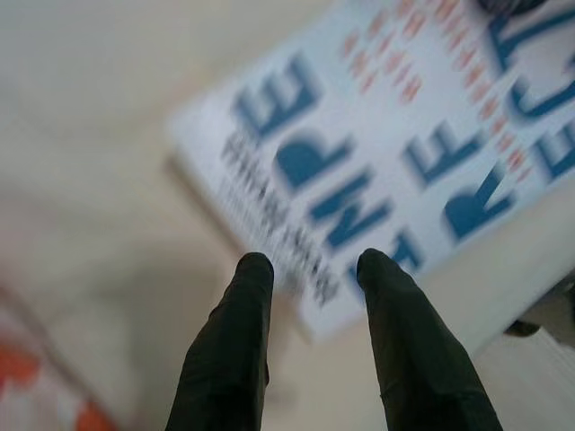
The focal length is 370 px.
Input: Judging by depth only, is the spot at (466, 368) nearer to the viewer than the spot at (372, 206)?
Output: yes
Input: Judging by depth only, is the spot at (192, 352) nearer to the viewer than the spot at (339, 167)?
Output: yes
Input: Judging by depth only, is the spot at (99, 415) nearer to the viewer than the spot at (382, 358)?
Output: no
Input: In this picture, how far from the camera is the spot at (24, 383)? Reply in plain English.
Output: About 18.7 cm.
